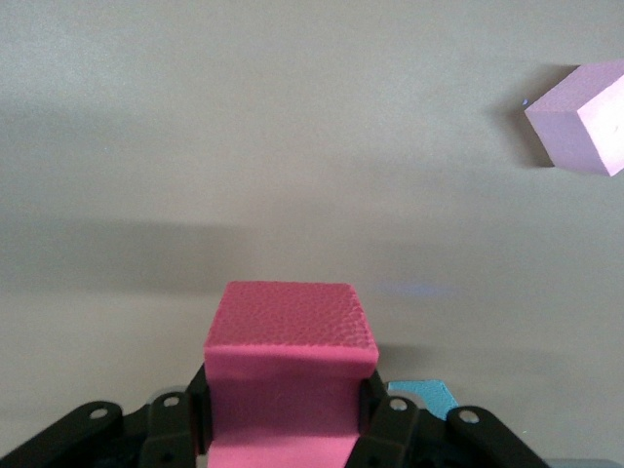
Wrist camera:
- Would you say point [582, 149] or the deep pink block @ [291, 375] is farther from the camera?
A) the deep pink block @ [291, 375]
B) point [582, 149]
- B) point [582, 149]
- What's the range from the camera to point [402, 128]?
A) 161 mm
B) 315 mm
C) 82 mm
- B) 315 mm
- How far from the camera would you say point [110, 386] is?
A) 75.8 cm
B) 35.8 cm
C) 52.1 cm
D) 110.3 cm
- B) 35.8 cm
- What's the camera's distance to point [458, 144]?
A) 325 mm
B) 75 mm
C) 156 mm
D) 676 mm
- A) 325 mm
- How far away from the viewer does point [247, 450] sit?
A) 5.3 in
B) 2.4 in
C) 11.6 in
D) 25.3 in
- A) 5.3 in
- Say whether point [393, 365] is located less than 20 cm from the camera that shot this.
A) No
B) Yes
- A) No
